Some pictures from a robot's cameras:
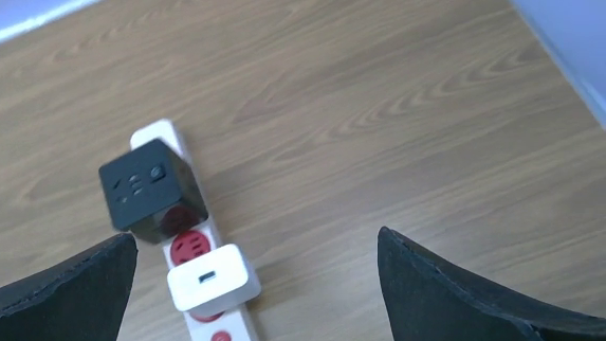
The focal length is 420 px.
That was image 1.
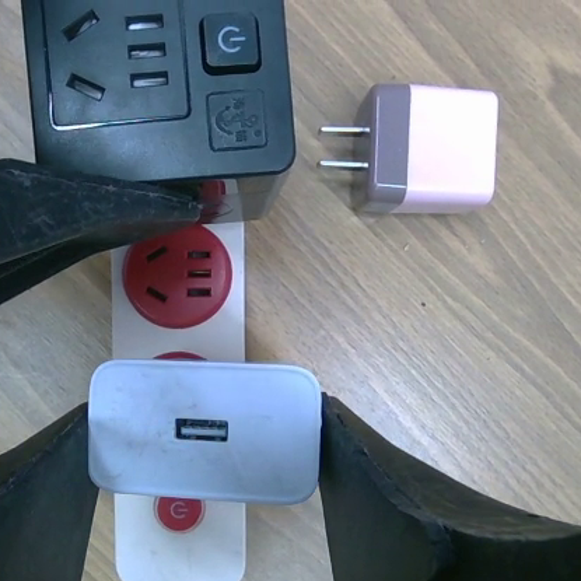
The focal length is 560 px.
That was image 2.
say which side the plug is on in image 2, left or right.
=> Right.
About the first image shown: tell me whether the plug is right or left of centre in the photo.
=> Left.
